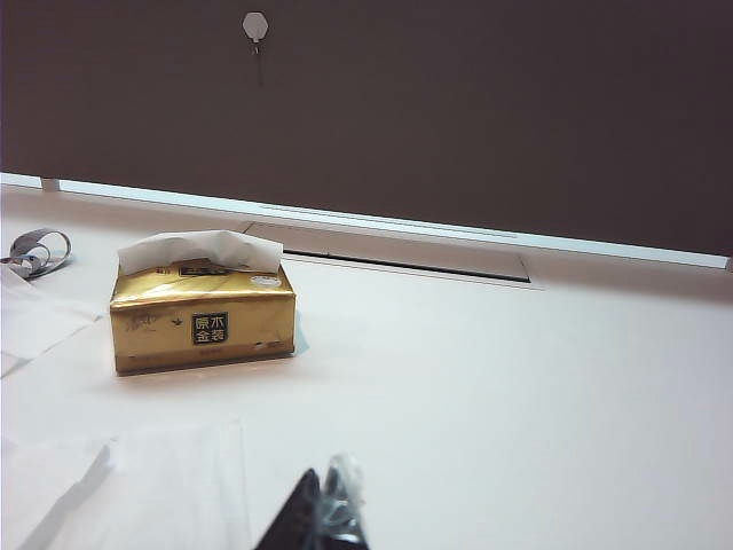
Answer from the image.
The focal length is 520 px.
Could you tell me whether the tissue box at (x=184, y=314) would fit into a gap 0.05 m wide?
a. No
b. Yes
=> a. No
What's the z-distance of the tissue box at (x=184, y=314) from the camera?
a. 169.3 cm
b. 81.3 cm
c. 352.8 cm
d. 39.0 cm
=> d. 39.0 cm
